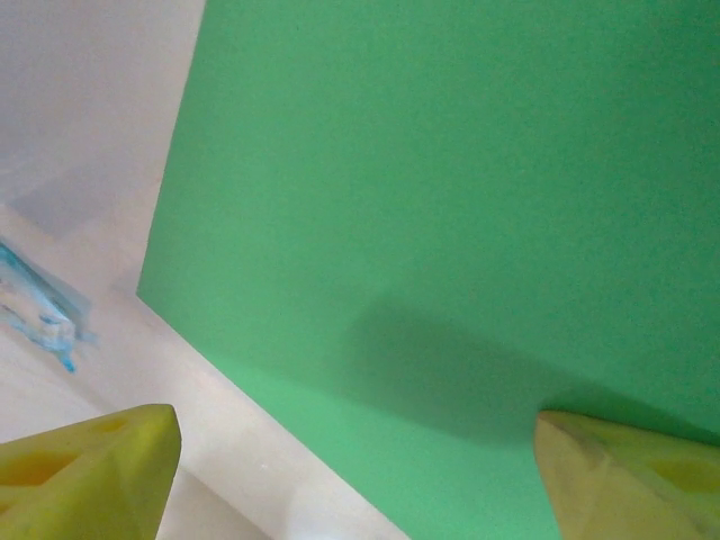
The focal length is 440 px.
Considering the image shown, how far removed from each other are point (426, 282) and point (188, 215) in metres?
0.070

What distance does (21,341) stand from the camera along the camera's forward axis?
24.00 inches

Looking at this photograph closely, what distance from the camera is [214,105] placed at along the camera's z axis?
0.087 meters

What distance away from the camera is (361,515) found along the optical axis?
22.7cm

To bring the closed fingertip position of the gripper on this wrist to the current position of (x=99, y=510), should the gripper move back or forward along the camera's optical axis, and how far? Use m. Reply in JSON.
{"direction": "back", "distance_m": 0.026}

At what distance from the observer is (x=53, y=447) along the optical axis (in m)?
0.072

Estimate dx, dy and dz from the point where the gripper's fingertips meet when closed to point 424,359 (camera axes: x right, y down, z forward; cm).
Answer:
(1.4, -1.3, 1.0)

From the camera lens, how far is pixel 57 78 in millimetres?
105

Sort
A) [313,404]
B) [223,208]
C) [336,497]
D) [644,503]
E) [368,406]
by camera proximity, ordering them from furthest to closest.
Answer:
[336,497] > [313,404] > [368,406] > [223,208] > [644,503]

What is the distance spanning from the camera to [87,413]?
0.604 m

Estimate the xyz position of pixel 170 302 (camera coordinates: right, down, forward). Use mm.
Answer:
(-73, 12, 171)

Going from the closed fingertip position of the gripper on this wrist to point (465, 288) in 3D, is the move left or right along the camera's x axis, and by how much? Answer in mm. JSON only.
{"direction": "right", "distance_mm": 19}

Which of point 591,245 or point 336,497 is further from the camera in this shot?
point 336,497

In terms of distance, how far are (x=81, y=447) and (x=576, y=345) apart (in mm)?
86

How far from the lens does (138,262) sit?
16.0 centimetres

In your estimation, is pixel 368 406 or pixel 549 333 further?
pixel 368 406

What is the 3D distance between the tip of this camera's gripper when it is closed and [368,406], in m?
0.042

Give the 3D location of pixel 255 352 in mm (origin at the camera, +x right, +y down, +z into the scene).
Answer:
(-36, 29, 156)

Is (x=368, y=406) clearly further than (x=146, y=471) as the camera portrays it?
Yes

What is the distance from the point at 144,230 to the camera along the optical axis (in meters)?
0.137

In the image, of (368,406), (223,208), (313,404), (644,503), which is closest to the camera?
(644,503)

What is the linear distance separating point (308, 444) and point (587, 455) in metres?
0.140

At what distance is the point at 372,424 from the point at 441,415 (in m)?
0.034

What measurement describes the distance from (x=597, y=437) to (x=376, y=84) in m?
0.070

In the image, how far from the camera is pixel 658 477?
6.4cm

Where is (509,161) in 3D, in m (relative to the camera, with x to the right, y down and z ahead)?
(0.022, -0.016, 0.065)
